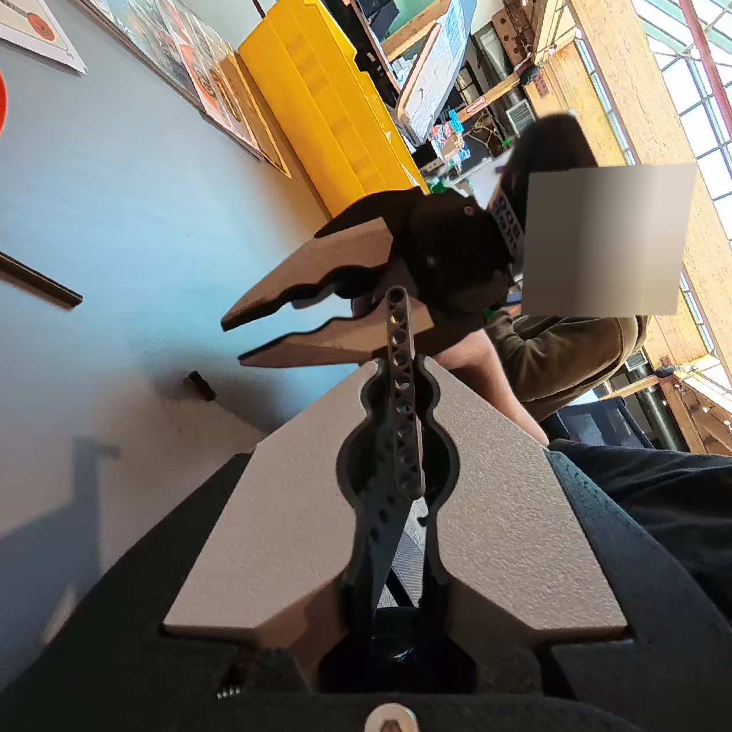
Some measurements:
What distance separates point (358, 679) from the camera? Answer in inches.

8.3 in

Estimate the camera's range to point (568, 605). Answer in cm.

6.1 cm

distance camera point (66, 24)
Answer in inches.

12.0 in

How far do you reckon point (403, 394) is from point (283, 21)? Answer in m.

0.566 m

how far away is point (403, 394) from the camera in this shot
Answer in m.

0.141 m

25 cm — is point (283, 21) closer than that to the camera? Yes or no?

No

